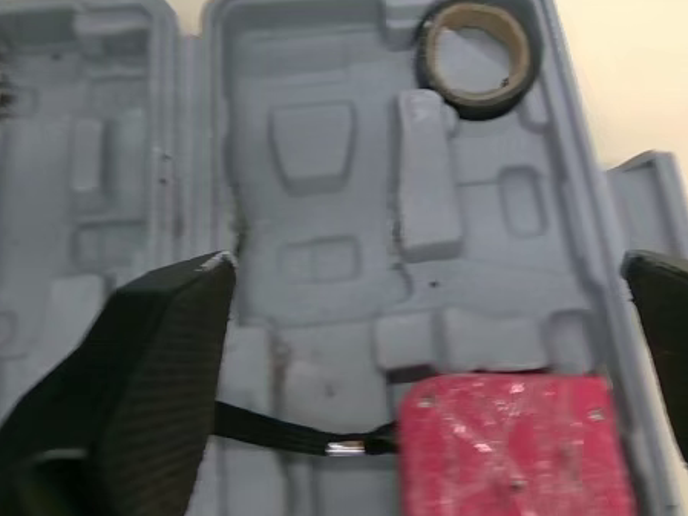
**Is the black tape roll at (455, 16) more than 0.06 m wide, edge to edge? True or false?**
false

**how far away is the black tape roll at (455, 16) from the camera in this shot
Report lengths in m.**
0.207 m

